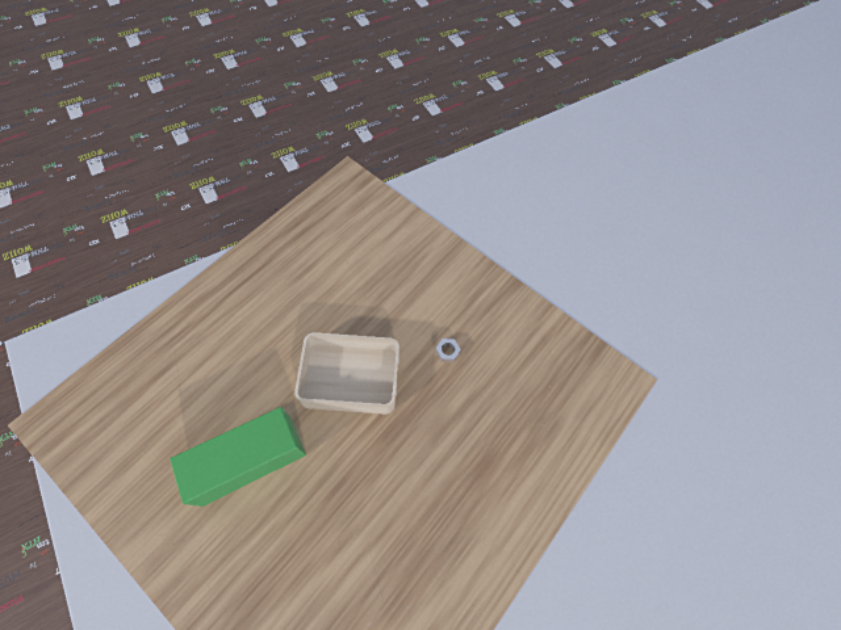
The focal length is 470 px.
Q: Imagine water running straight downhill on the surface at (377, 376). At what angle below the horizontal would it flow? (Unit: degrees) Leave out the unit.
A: 0
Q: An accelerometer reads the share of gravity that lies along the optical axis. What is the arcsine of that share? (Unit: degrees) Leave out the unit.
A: 65
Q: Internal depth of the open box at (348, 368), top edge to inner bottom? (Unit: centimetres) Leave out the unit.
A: 2
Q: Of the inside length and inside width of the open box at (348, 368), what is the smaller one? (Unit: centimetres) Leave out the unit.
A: 5
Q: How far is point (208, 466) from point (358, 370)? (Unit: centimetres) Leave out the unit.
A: 12
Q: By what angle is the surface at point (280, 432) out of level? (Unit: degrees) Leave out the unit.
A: 1
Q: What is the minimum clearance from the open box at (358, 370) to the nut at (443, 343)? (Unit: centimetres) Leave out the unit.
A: 3
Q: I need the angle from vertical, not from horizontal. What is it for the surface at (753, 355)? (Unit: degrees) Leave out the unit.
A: 90
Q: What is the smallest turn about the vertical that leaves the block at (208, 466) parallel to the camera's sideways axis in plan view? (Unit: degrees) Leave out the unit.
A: 27
